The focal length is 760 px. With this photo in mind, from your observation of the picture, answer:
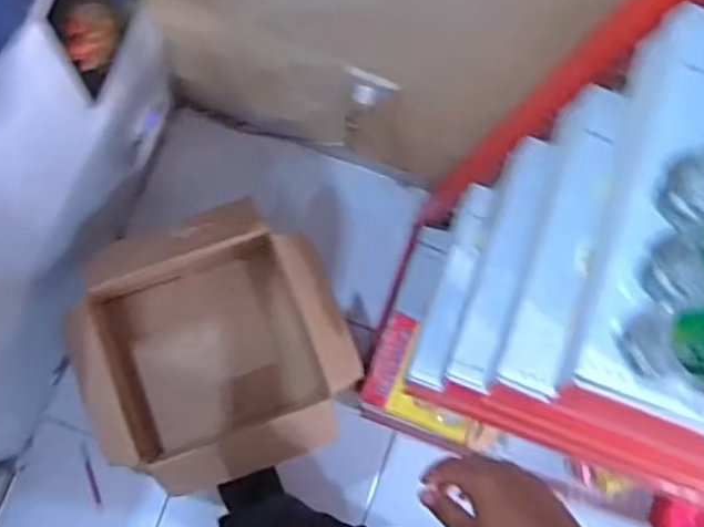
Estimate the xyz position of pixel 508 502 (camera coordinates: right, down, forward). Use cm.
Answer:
(12.5, 19.2, 60.5)

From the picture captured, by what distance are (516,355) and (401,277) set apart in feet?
2.626

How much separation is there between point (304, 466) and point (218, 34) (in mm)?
883

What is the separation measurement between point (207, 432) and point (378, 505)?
1.636ft

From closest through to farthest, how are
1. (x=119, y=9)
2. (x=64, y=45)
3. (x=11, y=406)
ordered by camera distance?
(x=64, y=45) < (x=119, y=9) < (x=11, y=406)

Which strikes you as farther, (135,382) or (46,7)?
(135,382)

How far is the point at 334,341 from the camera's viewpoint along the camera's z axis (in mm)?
1189

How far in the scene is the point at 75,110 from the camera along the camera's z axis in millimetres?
1042

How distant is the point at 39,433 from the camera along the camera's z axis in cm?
142.8

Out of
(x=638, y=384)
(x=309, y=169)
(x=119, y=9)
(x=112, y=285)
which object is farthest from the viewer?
(x=309, y=169)

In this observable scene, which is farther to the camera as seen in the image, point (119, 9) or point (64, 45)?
point (119, 9)

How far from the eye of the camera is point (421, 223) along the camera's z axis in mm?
1582

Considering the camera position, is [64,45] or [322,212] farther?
[322,212]

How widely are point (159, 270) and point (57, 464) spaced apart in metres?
0.518

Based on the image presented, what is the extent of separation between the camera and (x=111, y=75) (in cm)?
113.3

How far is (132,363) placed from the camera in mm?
1211

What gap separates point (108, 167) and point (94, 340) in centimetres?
37.6

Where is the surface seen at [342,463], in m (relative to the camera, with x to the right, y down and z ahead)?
(-0.021, 0.420, 1.574)

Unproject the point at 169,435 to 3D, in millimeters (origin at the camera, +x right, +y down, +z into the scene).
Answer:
(-300, 282, 1222)

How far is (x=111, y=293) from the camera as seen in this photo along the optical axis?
1.154 meters

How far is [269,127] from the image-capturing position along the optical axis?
1.608 meters

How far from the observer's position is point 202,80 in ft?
4.951

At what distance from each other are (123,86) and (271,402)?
56.3 cm
